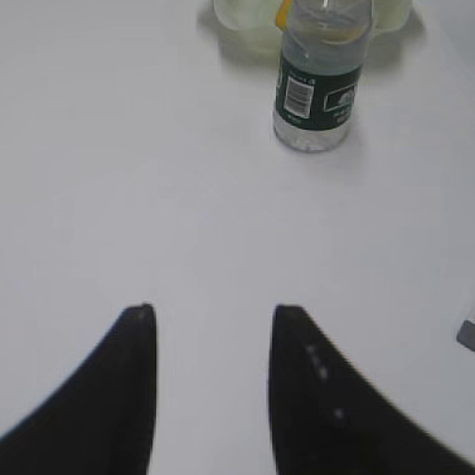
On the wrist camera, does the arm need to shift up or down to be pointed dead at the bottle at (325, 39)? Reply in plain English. Up, in its own frame.
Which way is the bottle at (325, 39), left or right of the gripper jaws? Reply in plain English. From what I can see, right.
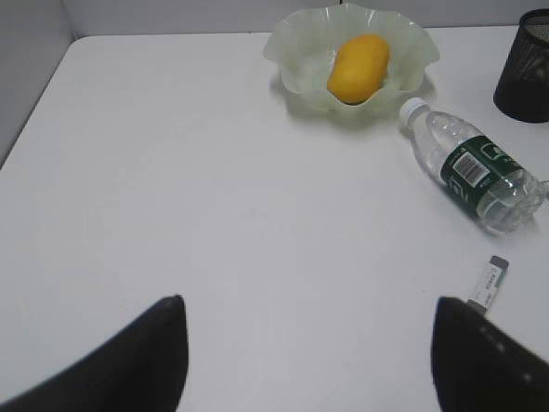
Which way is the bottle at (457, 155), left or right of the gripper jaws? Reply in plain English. From what I can see, right.
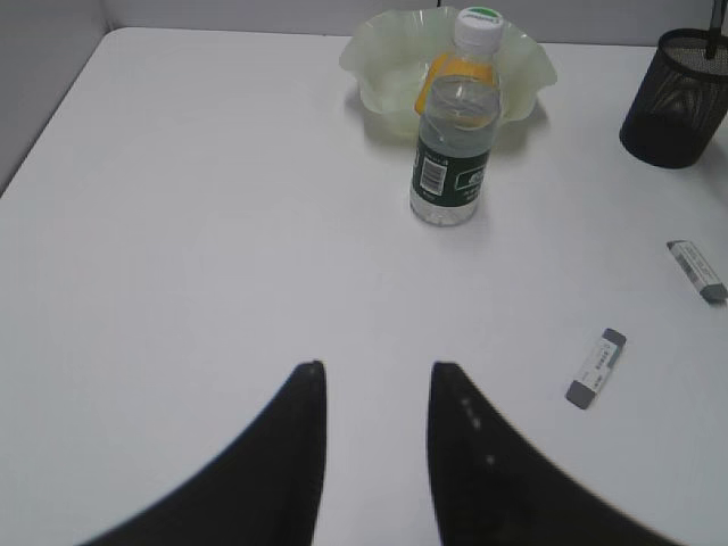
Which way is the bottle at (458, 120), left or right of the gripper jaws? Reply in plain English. From what I can see, right.
